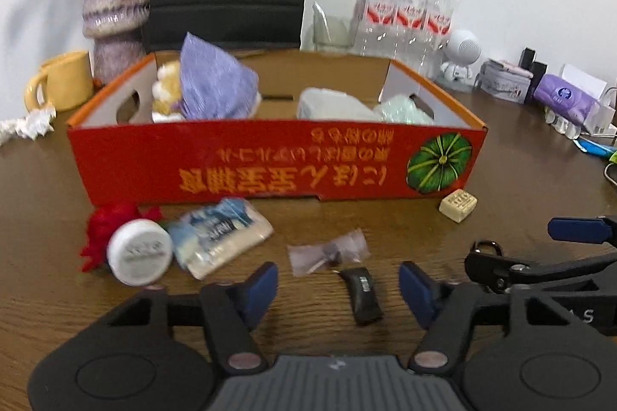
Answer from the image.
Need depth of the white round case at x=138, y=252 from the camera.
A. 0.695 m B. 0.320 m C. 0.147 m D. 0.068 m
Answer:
C
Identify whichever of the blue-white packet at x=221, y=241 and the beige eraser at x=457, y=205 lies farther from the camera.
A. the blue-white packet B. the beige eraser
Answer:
B
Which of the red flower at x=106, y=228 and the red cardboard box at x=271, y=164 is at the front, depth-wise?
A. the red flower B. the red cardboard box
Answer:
A
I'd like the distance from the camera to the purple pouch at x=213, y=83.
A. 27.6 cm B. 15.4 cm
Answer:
A
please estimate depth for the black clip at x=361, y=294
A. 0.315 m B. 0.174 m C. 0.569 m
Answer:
B
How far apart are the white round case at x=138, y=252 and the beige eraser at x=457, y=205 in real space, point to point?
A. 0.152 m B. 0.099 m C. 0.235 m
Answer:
C
